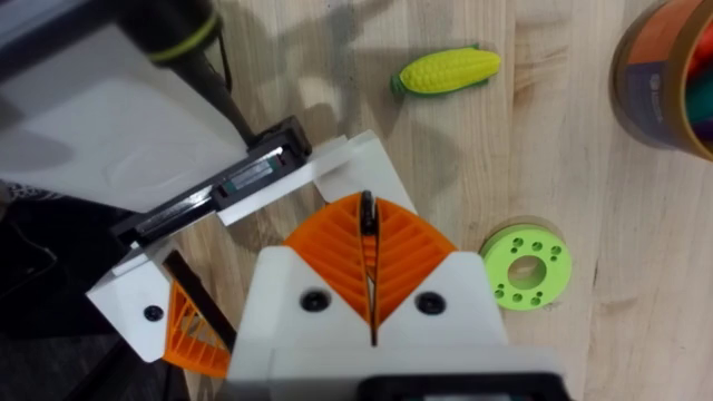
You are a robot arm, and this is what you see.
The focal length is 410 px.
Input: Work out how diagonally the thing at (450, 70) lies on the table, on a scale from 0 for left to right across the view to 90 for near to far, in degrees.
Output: 15
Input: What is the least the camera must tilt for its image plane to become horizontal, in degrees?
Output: 19
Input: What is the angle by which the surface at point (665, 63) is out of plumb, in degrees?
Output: 4
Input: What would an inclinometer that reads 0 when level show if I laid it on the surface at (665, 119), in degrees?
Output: 87
